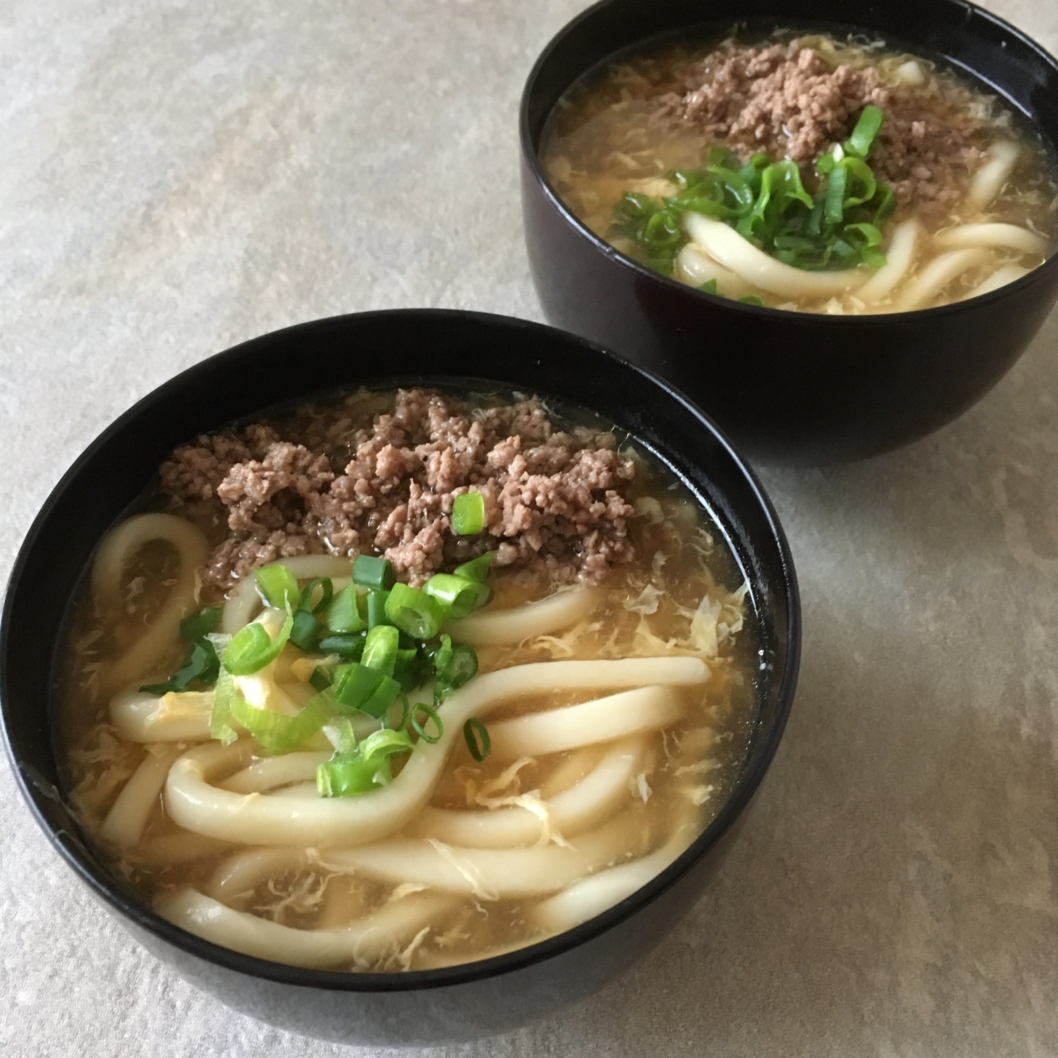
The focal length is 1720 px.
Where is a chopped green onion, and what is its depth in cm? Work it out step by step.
Pixel: (770, 207)
Endpoints: (613, 224), (891, 192)
Size in pixels = √((891 - 613)² + (224 - 192)²) = 280 px
True size ≈ 6.3 cm
Distance = focal length × true size / size in pixels = 1720 × 6.3 / 280 = 38.7 cm
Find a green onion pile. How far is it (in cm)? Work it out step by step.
Pixel: (350, 664)
Endpoints: (144, 690), (486, 598)
Size in pixels = √((486 - 144)² + (690 - 598)²) = 354 px
True size ≈ 6.3 cm
Distance = focal length × true size / size in pixels = 1720 × 6.3 / 354 = 30.6 cm
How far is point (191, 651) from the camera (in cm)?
31.4
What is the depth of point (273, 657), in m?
0.301
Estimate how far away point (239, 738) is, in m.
0.304
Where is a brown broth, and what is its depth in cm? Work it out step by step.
Pixel: (609, 631)
Endpoints: (75, 801), (752, 658)
Size in pixels = √((752 - 75)² + (801 - 658)²) = 692 px
True size ≈ 12.4 cm
Distance = focal length × true size / size in pixels = 1720 × 12.4 / 692 = 30.8 cm
